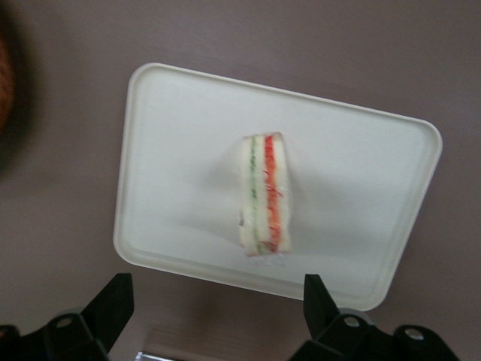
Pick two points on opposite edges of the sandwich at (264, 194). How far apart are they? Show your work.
Real size ≈ 5.3 cm
Edges: (241, 194), (289, 194)
Apparent size = 289 − 241 = 48 px
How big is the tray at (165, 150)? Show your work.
Real size ≈ 38.8 cm
Edges: (121, 158), (414, 221)
Apparent size = √((414 − 121)² + (221 − 158)²) = 300 px
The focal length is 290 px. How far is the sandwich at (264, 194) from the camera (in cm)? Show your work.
Depth = focal length × real size ÷ apparent size = 290 × 5.3 ÷ 48 = 32.0 cm
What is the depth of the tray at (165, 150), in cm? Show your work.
Depth = focal length × real size ÷ apparent size = 290 × 38.8 ÷ 300 = 37.5 cm
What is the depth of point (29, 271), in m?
0.427
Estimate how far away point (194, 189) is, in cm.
38.2
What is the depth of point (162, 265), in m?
0.409
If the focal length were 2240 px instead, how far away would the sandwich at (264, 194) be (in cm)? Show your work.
Depth = focal length × real size ÷ apparent size = 2240 × 5.3 ÷ 48 = 247.3 cm
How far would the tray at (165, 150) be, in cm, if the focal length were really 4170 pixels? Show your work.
Depth = focal length × real size ÷ apparent size = 4170 × 38.8 ÷ 300 = 539.3 cm
